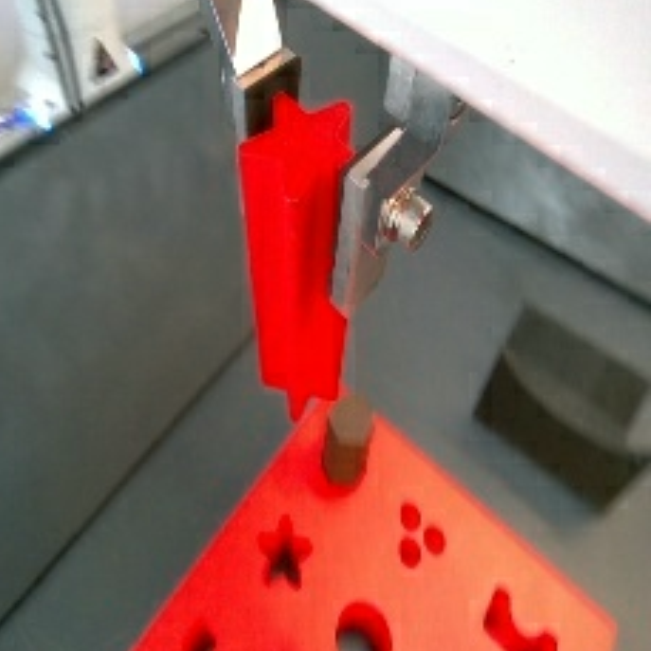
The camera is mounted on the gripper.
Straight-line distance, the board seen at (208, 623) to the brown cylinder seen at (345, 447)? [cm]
Best guess: 12.4 centimetres.
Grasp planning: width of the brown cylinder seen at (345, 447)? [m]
Roughly 0.029 metres.
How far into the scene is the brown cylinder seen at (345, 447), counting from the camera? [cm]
That's 30.1 centimetres.
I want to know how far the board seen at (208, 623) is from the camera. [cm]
The board seen at (208, 623) sits about 28.9 centimetres away.
